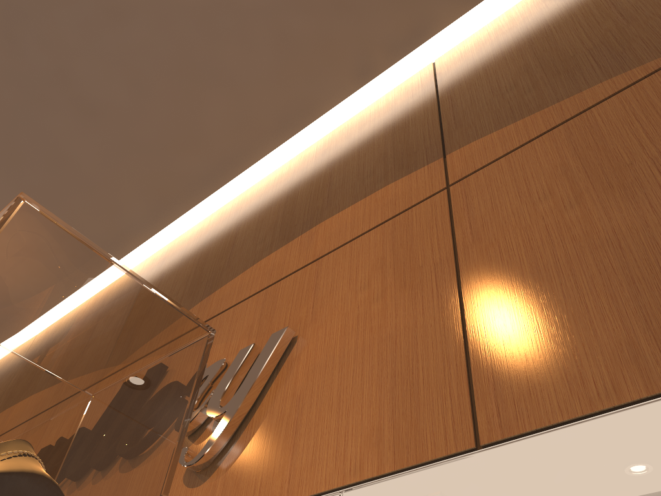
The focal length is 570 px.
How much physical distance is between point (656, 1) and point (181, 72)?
5.07 ft

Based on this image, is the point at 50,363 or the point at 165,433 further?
the point at 165,433

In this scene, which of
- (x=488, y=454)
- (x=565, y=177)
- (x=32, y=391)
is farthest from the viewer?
(x=565, y=177)

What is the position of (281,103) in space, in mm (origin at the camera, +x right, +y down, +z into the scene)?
(-189, -554, 2196)

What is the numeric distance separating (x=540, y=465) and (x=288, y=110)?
1.65m

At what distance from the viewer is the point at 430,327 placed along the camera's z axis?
1243mm

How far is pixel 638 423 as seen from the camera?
0.84 meters

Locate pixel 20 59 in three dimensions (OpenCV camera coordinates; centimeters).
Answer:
(-117, -71, 216)

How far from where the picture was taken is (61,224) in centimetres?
90

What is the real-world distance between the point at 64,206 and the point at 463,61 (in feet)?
6.16

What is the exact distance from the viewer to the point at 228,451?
4.74ft

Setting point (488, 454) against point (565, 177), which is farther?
point (565, 177)

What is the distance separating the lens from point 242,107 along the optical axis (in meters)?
2.22

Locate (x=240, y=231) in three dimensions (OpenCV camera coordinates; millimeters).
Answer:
(-362, -66, 2301)

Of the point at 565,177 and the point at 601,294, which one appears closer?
the point at 601,294

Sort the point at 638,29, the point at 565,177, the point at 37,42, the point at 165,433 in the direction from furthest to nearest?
the point at 37,42
the point at 638,29
the point at 565,177
the point at 165,433

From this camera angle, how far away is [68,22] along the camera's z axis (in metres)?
2.04

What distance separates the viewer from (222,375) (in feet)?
5.44

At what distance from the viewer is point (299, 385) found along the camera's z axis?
1421mm

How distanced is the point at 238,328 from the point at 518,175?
0.96m

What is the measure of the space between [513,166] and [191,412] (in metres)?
0.94

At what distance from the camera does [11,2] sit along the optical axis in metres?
2.01

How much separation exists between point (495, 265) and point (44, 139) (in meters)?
2.00
